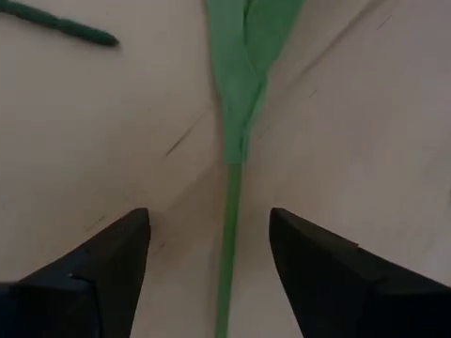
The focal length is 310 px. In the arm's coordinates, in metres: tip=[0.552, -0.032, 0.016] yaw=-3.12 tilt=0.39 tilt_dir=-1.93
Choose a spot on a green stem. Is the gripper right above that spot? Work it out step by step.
Green stem: pixel (230, 225)
Spot straight below the gripper: (210, 223)
Error right in the image: about 0.008 m
Error up in the image: about -0.001 m
Image right, in the arm's axes = (cos(yaw), sin(yaw)) = (cos(-3.12), sin(-3.12)) = (-1.000, -0.022)
Image up, in the arm's axes = (-sin(yaw), cos(yaw)) = (0.022, -1.000)
Move = error right * image right + error up * image up = 0.008 * (-1.000, -0.022) + (-0.001) * (0.022, -1.000) = (-0.008, 0.001) m
Goal = tip + move = (0.552, -0.032) + (-0.008, 0.001) = (0.544, -0.031) m
Distance to move = sqrt((-0.008)^2 + 0.001^2) = 0.008 m
Lined up (within 0.02 m)? 0.008 < 0.02, so yes
